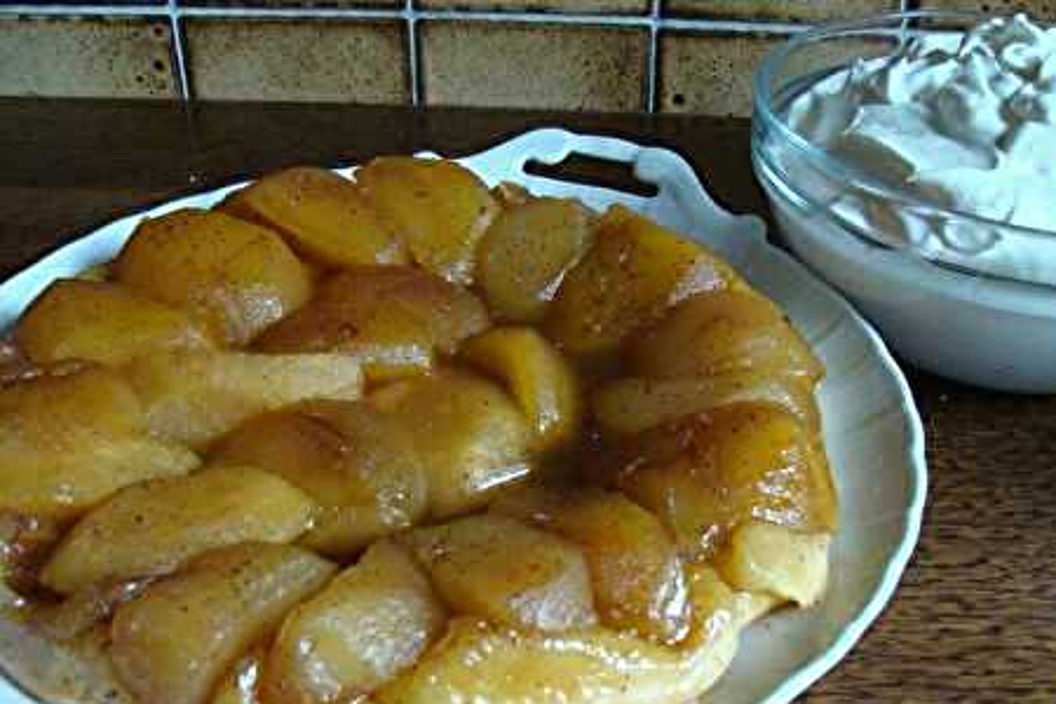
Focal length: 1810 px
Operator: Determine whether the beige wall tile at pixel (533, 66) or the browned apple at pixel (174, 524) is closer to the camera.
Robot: It looks like the browned apple is nearer.
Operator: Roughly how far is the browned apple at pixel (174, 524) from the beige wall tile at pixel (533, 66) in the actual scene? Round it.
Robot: Somewhere around 41 centimetres.
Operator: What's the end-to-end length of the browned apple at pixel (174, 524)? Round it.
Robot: Somewhere around 7 centimetres.
